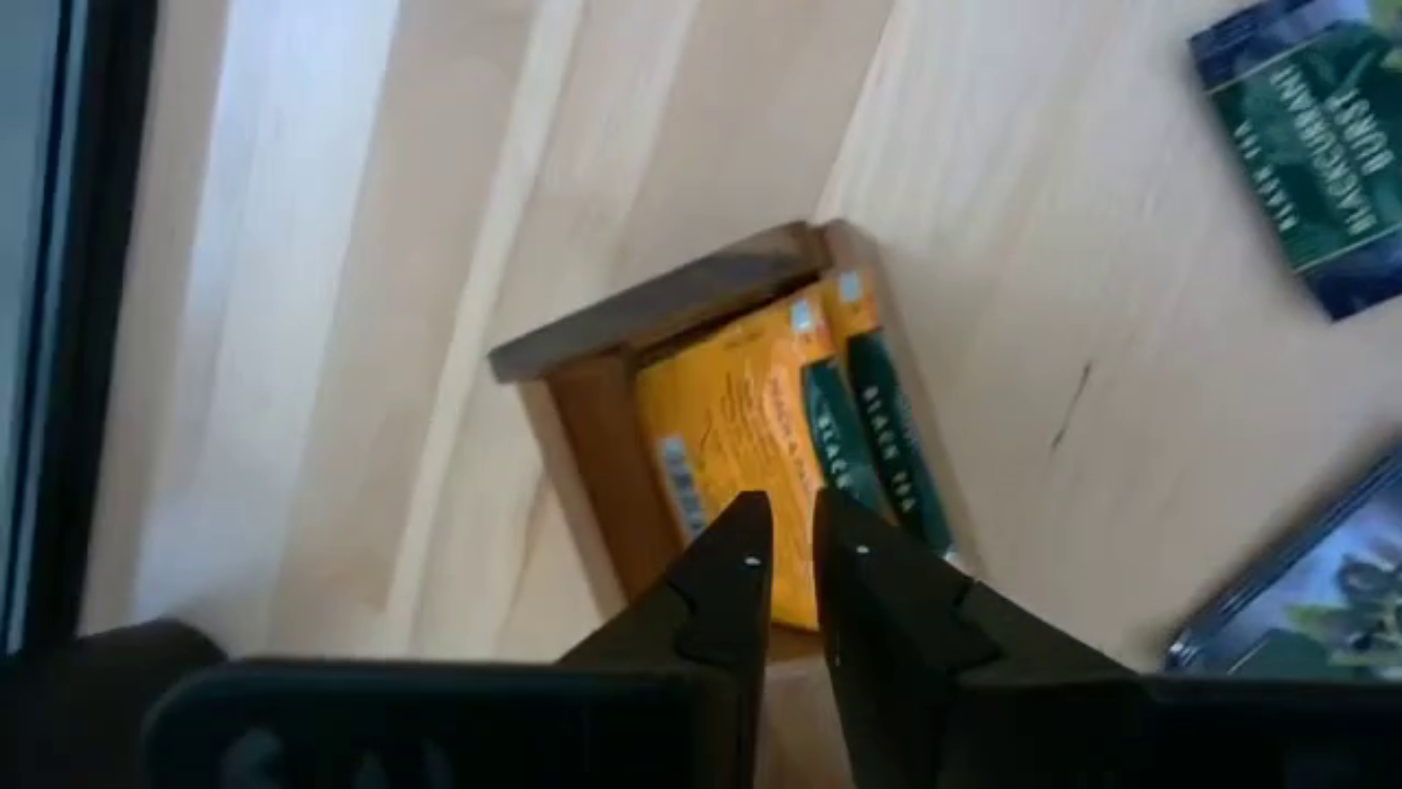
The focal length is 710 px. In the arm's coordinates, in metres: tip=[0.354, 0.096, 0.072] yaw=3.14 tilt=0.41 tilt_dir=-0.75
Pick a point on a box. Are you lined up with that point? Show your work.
Box: at (572, 364)
Spot straight below the gripper: (839, 456)
Error right in the image ≈ -0.045 m
Error up in the image ≈ 0.025 m
Image right, in the arm's axes = (cos(yaw), sin(yaw)) = (cos(3.14), sin(3.14)) = (-1.000, 0.002)
Image up, in the arm's axes = (-sin(yaw), cos(yaw)) = (-0.002, -1.000)
Move = error right × image right + error up × image up = -0.045 × (-1.000, 0.002) + 0.025 × (-0.002, -1.000) = (0.045, -0.025) m
Target = tip + move = (0.354, 0.096) + (0.045, -0.025) = (0.399, 0.071) m
Distance to move = √(0.045² + (-0.025)²) = 0.051 m
Lined up (within 0.02 m)? 0.051 ≥ 0.02, so no
